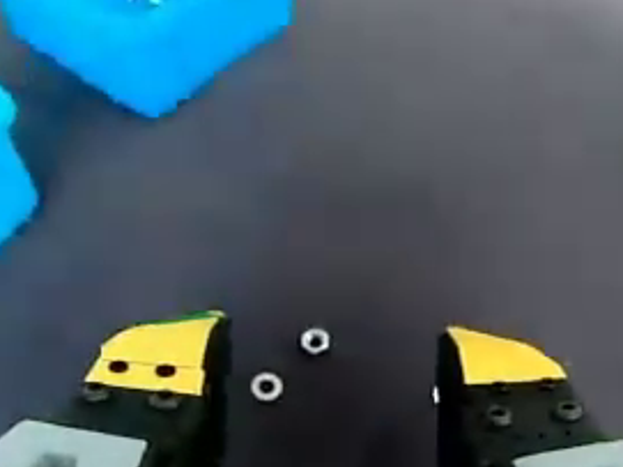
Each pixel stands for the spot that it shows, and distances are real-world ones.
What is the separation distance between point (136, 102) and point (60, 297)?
0.093 metres

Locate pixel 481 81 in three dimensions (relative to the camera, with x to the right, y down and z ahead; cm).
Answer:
(8.6, -7.4, 22.5)

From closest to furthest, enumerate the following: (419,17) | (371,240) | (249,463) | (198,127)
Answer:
1. (249,463)
2. (371,240)
3. (198,127)
4. (419,17)

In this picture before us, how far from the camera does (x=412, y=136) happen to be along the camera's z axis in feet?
0.660

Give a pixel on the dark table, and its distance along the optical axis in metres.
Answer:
(557, 136), 0.203 metres

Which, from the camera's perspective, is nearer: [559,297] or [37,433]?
[37,433]

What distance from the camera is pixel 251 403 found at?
0.447 ft

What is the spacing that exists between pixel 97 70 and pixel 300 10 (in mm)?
126

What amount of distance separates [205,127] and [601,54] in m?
0.236

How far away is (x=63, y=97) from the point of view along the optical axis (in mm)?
212

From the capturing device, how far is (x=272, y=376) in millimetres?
140

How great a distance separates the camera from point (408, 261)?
0.165 meters

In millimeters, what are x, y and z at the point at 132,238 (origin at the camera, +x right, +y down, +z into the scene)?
(-64, 4, 168)

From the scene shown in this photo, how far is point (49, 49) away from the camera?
8.77 inches

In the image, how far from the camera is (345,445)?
0.426 feet

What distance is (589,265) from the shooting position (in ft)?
0.533

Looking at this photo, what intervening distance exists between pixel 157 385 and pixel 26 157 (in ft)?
0.495

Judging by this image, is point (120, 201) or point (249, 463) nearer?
point (249, 463)
